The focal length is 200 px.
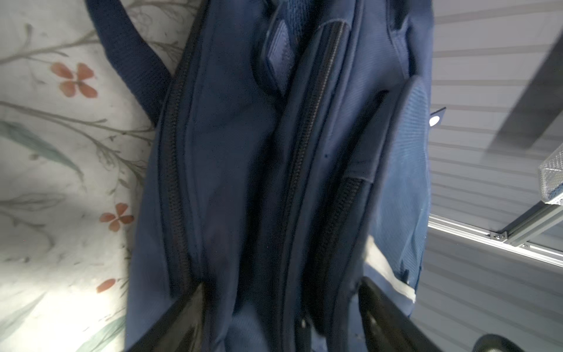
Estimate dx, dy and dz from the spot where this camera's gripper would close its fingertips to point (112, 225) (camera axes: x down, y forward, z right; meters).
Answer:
(-0.026, 0.007, -0.088)

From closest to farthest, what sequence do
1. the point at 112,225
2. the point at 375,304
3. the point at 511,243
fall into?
the point at 375,304
the point at 112,225
the point at 511,243

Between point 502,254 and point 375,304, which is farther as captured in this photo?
point 502,254

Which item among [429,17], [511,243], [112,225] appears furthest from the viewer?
[511,243]

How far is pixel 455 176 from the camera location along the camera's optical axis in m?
0.56

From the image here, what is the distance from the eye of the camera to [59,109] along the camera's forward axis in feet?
0.26

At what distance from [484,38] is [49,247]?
0.56 m

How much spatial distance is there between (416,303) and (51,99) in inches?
35.07

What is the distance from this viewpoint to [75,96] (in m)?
0.08

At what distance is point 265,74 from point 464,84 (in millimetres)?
499

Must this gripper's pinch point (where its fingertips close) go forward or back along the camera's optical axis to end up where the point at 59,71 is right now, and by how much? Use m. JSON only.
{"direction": "back", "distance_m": 0.018}

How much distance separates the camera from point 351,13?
85mm

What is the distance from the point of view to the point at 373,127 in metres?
0.10

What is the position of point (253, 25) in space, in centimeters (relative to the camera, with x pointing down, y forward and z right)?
(-6.2, 8.8, -1.2)

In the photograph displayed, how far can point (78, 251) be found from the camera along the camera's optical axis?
9.3 cm

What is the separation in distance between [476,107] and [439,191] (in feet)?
1.01

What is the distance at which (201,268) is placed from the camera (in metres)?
0.08

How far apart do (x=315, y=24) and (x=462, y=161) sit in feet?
2.06

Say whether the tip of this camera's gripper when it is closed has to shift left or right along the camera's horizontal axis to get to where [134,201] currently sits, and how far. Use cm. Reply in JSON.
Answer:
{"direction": "left", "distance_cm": 8.1}

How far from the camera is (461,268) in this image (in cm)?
65.4

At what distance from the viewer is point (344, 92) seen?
9.0 cm

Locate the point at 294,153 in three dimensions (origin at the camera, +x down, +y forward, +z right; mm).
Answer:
(-8, 85, 6)

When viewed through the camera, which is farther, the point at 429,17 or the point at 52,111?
the point at 429,17

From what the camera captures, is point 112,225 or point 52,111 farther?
point 112,225

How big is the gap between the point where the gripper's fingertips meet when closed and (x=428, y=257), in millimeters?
831

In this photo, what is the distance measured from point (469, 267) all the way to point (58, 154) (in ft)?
3.14

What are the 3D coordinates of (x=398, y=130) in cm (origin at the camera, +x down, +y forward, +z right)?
(-2.0, 9.4, 5.6)
